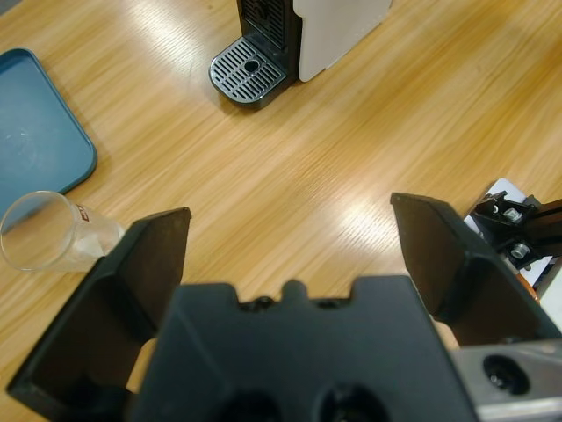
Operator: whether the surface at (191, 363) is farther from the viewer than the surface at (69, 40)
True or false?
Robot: False
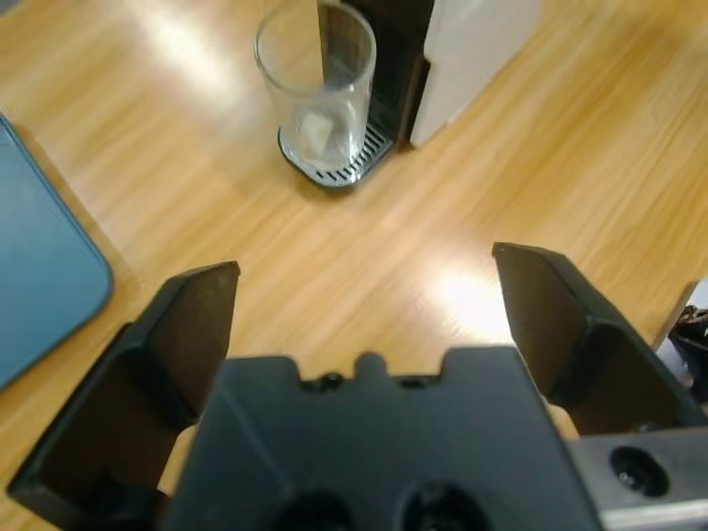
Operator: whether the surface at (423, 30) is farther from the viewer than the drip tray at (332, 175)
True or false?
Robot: False
